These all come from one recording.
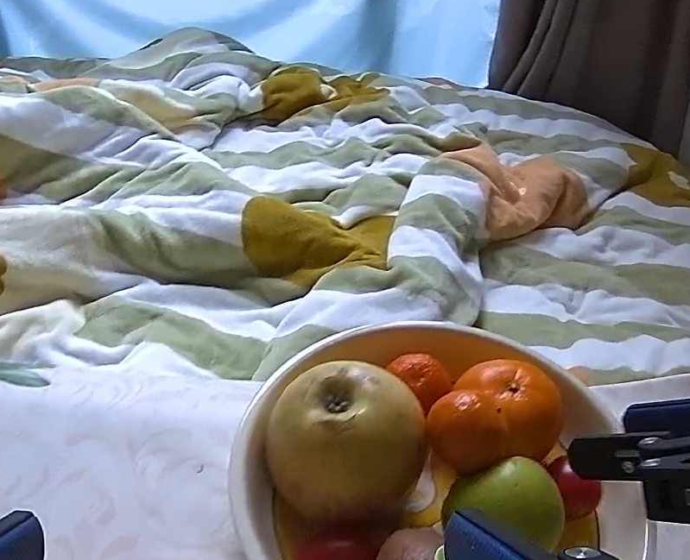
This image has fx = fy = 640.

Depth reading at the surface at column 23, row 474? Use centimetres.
Somewhere near 27.5 centimeters.
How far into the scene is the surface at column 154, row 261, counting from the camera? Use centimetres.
68.4 centimeters or so.
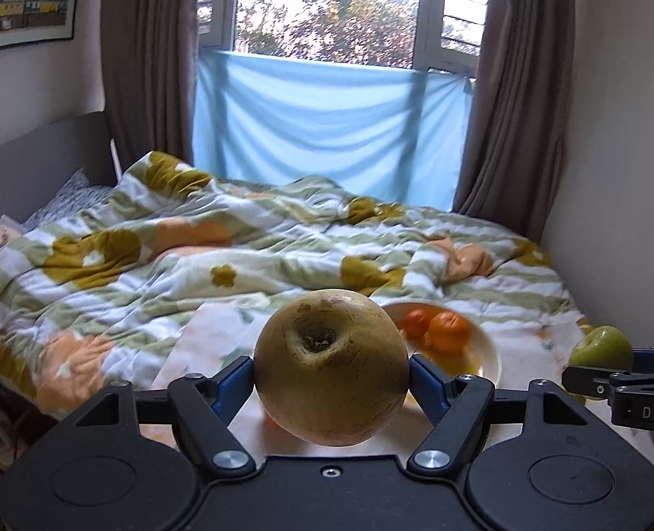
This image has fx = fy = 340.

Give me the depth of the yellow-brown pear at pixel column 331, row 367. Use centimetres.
Around 11.3 centimeters.
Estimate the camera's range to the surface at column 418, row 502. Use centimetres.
Estimated at 4.7 centimeters.
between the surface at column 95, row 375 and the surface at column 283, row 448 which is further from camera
The surface at column 95, row 375 is farther.
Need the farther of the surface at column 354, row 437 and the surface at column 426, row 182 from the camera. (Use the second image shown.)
The surface at column 426, row 182 is the farther one.
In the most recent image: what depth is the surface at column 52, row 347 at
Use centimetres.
The depth is 57.3 centimeters.
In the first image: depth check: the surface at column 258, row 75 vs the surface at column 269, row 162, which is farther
I'd go with the surface at column 258, row 75.
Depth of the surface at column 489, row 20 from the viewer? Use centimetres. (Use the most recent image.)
The camera is 101.4 centimeters from the surface at column 489, row 20.
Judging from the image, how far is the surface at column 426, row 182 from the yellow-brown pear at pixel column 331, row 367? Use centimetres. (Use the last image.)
Best guess: 161.9 centimeters.
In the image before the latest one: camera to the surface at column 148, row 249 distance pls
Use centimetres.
I'd estimate 68.4 centimeters.
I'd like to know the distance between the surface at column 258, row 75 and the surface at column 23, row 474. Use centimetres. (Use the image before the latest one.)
Roughly 97.3 centimeters.
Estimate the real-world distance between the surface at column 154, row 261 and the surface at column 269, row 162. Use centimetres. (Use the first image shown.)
About 29.9 centimeters apart.
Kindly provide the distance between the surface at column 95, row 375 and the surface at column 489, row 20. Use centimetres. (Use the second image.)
About 174.2 centimeters.
